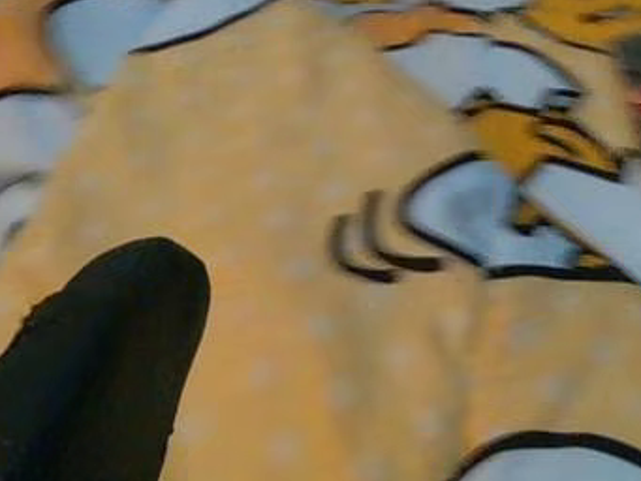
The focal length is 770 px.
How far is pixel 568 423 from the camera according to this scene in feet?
0.792

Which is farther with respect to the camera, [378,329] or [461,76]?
[461,76]

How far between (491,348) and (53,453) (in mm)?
213

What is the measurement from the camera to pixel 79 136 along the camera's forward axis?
35.0cm

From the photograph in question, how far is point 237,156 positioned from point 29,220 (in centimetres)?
8.9

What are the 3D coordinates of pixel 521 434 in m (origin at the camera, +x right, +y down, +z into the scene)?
(0.063, 0.061, 0.240)

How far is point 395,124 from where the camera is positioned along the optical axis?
0.326 metres

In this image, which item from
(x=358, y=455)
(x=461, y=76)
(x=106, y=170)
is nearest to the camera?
(x=358, y=455)

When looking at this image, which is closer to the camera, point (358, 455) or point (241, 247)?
point (358, 455)

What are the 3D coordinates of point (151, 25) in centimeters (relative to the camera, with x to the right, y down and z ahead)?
(-8.7, -11.1, 40.0)

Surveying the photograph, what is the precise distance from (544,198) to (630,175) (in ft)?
0.137

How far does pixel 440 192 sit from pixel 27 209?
18.9 centimetres

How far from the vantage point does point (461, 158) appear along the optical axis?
12.34 inches

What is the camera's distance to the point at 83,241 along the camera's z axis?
0.305 meters

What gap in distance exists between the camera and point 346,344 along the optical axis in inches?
10.23

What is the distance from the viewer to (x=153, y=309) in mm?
87

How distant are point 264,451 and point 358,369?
0.040 m

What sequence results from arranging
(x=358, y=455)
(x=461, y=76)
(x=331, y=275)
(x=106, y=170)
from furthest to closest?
(x=461, y=76), (x=106, y=170), (x=331, y=275), (x=358, y=455)

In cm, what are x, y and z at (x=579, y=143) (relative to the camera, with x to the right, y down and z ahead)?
(12.7, -4.7, 36.9)

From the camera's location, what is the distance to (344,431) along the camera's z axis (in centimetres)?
24.1

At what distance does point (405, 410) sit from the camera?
0.805 feet

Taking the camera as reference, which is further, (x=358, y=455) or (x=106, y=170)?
(x=106, y=170)
